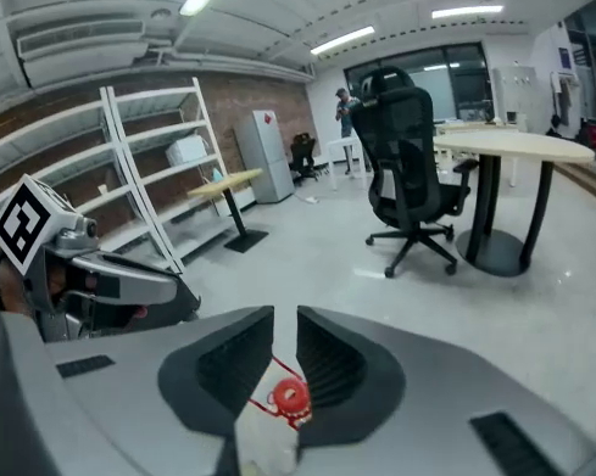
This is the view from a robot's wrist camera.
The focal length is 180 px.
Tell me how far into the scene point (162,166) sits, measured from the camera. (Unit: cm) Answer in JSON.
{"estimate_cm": 190.2}

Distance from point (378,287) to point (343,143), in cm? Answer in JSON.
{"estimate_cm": 212.9}

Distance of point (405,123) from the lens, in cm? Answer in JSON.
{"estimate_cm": 66.1}

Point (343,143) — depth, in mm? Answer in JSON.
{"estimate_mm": 2394}

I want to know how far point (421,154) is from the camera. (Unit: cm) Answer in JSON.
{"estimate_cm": 70.4}

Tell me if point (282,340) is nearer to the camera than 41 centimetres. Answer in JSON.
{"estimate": false}

